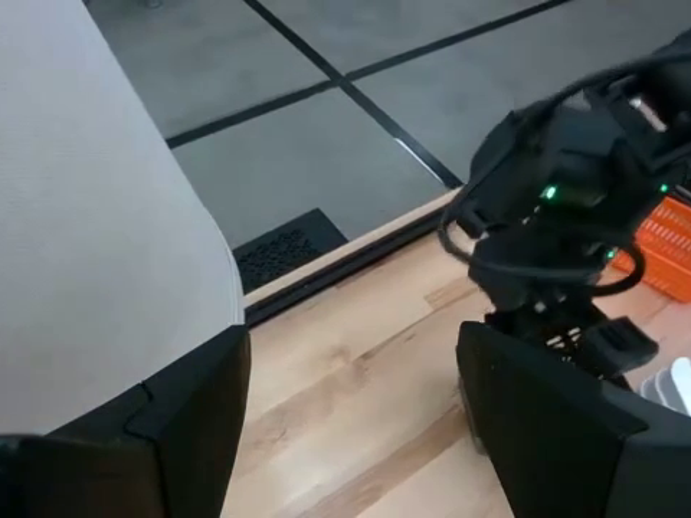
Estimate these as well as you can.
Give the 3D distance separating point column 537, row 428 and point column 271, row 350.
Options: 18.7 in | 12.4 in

18.7 in

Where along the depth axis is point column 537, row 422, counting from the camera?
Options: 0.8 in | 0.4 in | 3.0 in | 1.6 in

3.0 in

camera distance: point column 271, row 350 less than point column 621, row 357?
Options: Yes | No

No

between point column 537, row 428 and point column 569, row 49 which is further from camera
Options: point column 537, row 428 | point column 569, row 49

point column 569, row 49

